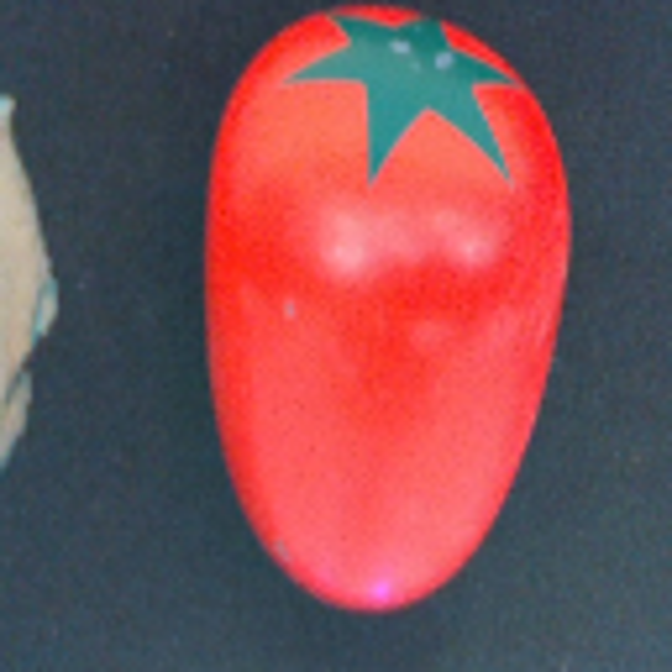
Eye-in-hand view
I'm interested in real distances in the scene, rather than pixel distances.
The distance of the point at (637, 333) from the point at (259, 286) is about 82 millimeters.
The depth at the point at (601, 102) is 105 millimeters.
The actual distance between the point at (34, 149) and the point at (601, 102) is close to 94 millimeters.
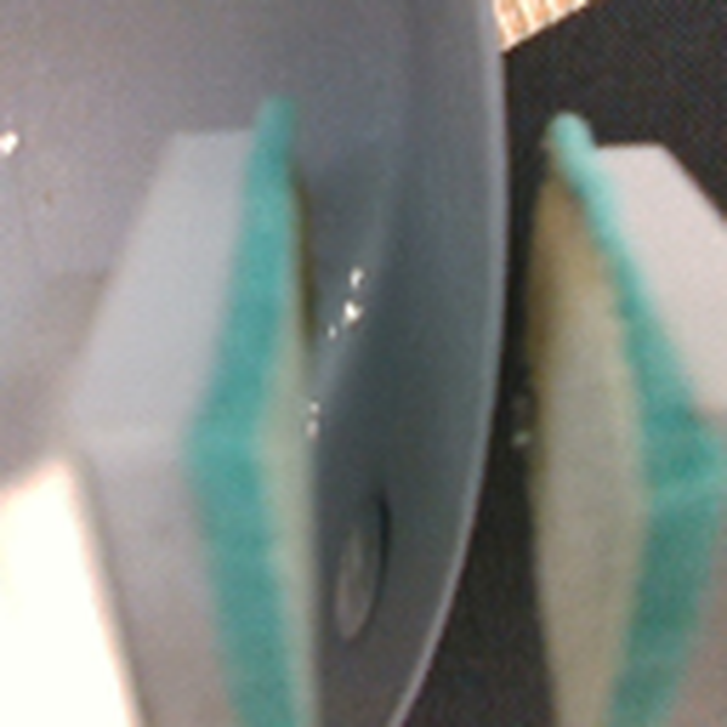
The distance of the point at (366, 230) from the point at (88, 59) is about 32 millimeters.
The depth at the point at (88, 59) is 72 millimeters.
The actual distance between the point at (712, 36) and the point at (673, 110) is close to 6 millimeters.
